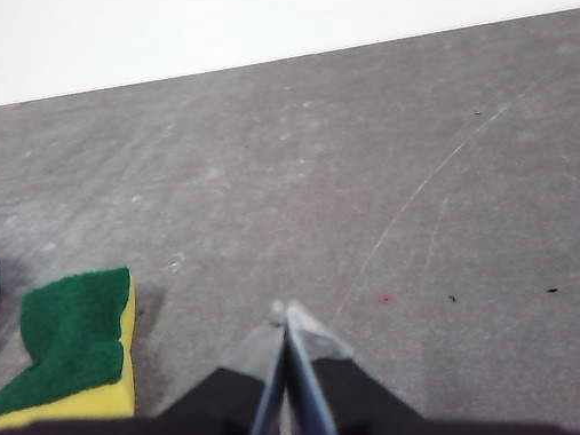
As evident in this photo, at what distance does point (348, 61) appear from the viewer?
0.696 m

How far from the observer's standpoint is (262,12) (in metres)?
0.730

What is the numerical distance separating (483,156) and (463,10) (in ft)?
1.230

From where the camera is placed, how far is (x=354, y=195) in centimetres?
40.8

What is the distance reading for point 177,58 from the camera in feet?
2.555

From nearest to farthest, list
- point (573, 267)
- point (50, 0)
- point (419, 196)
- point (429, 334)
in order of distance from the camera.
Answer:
point (429, 334)
point (573, 267)
point (419, 196)
point (50, 0)

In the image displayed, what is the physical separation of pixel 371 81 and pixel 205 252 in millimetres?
337

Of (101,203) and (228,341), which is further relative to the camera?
(101,203)

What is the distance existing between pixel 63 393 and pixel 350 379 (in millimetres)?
218

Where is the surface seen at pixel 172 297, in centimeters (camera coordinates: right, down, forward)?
(-7.9, 5.4, 34.6)

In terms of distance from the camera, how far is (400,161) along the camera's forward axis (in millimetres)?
437

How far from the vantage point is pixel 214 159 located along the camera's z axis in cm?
51.4

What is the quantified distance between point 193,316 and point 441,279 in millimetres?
154

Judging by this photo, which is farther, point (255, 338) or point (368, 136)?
point (368, 136)

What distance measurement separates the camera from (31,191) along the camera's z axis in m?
0.535

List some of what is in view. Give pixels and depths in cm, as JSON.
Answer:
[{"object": "cloth", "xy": [73, 342], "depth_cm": 27.9}]

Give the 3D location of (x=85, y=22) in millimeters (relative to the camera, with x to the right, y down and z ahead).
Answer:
(-301, -287, 761)

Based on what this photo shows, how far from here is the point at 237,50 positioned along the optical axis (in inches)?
30.09
